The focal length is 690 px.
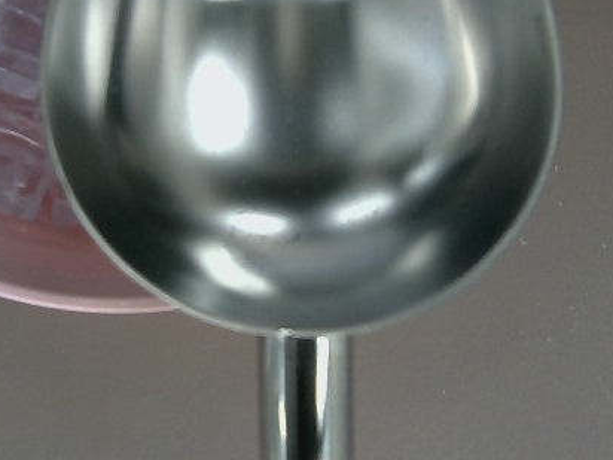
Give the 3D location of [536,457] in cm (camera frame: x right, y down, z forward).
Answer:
(8.4, 8.4, 26.4)

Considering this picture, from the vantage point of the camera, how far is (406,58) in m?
0.14

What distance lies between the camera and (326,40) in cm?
13.4

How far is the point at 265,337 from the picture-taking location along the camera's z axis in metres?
0.12

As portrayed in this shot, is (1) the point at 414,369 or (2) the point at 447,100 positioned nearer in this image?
(2) the point at 447,100

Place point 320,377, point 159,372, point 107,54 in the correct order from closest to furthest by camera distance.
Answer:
1. point 320,377
2. point 107,54
3. point 159,372

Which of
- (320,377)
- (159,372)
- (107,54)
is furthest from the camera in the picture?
(159,372)

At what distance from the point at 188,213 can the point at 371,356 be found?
14.7 cm

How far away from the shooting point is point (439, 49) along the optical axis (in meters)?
0.14

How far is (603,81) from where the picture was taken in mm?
264

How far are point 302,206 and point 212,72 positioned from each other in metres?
0.03

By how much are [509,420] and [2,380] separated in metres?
0.19

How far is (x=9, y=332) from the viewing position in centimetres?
24.8

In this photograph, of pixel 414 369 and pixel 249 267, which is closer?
pixel 249 267

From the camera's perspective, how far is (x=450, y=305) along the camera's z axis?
0.855ft

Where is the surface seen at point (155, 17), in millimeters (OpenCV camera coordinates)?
(-30, -42, 133)

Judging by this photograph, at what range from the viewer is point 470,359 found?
26.2cm

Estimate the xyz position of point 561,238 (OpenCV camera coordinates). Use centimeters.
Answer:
(9.4, 0.3, 26.4)

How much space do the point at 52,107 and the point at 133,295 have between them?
0.06m

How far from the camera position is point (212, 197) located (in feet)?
0.42

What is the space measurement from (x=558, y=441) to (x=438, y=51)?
18.3 cm

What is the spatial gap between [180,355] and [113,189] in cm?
13.7

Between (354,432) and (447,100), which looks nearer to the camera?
(447,100)
